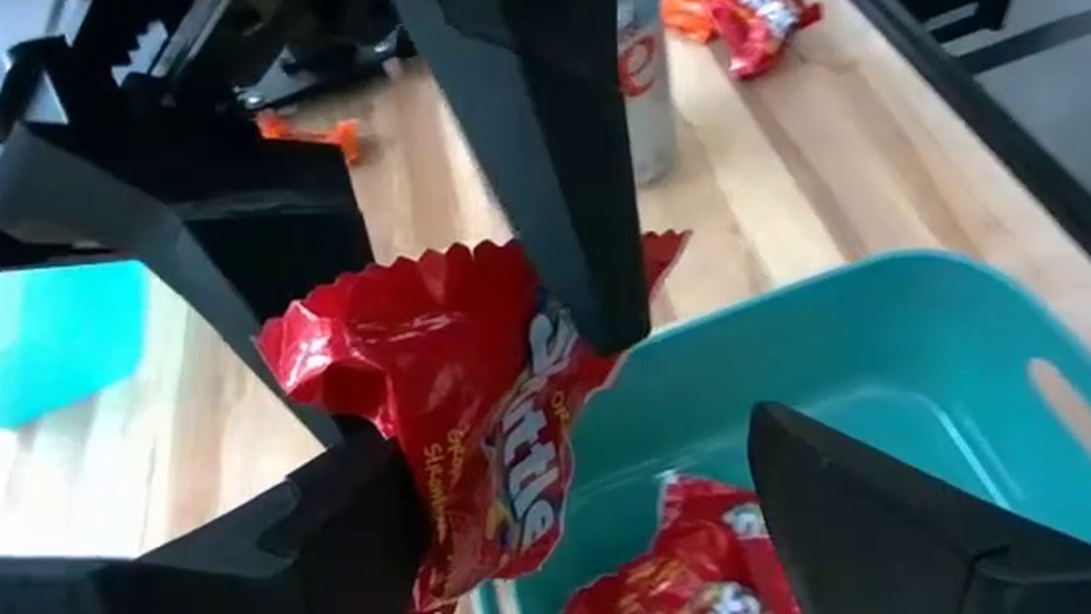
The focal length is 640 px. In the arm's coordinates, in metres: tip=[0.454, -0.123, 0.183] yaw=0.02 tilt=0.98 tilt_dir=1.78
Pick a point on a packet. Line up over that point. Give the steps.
Packet: pixel (450, 427)
Spot straight below the gripper: (601, 434)
Gap right in the picture ≈ -0.016 m
Gap up in the picture ≈ -0.009 m
Picture right, in the arm's axes = (cos(yaw), sin(yaw)) = (cos(0.02), sin(0.02)) = (1.000, 0.020)
Picture up, in the arm's axes = (-sin(yaw), cos(yaw)) = (-0.020, 1.000)
Move = gap right × picture right + gap up × picture up = -0.016 × (1.000, 0.020) + (-0.009) × (-0.020, 1.000) = (-0.016, -0.009) m
Goal = tip + move = (0.454, -0.123) + (-0.016, -0.009) = (0.438, -0.132) m
Distance to move = √((-0.016)² + (-0.009)²) = 0.018 m
Lined up to begin with (within 0.02 m)? 0.018 < 0.02, so yes
